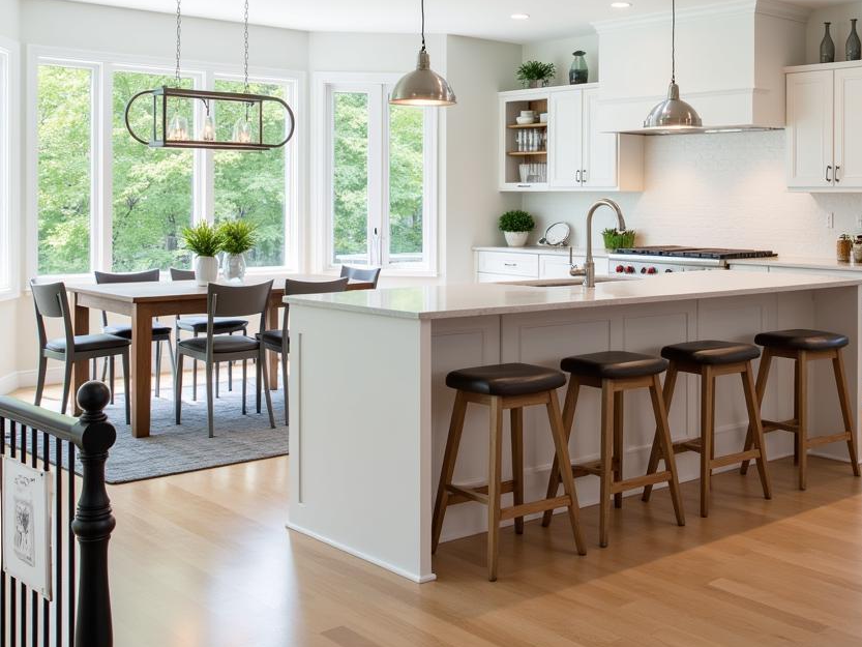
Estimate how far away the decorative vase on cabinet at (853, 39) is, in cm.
675.8
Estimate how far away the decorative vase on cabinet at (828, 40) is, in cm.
690.2
